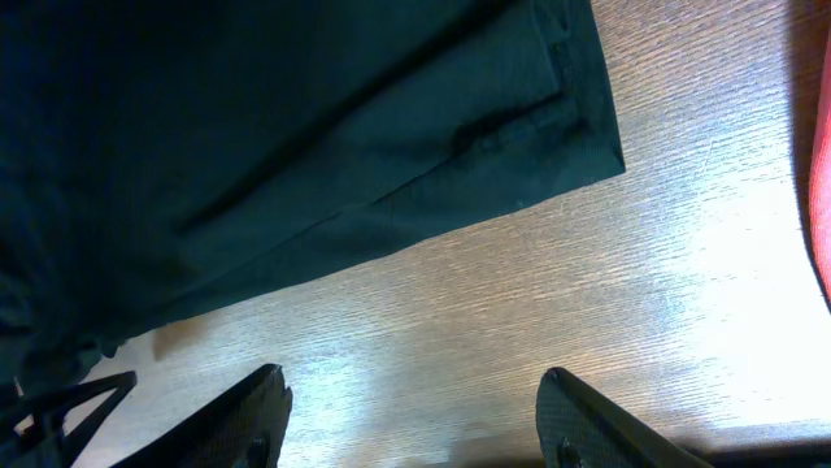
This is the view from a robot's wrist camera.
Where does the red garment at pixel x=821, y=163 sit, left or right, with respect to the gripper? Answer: right
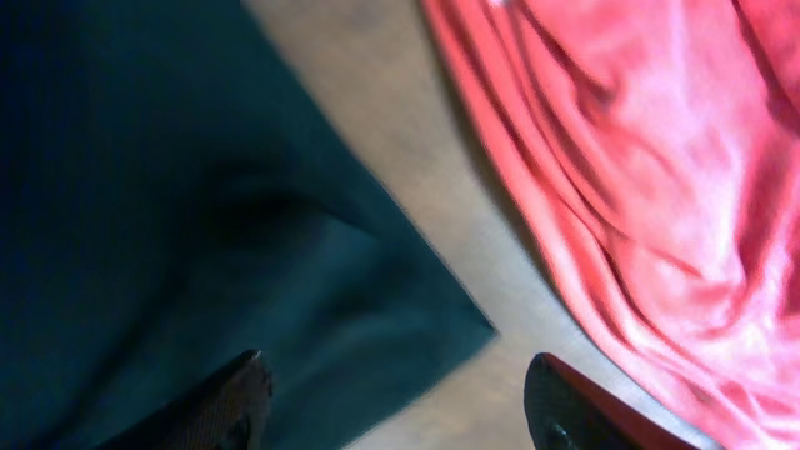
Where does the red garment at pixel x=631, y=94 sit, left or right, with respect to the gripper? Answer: right
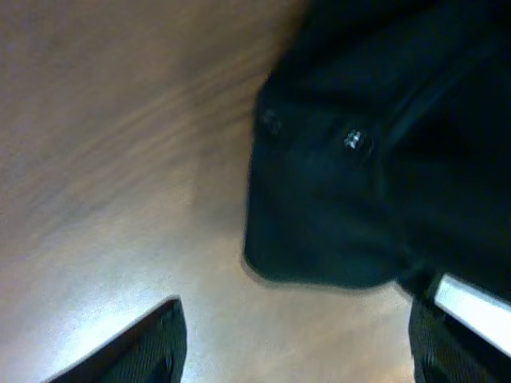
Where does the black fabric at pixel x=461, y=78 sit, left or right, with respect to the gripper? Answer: right
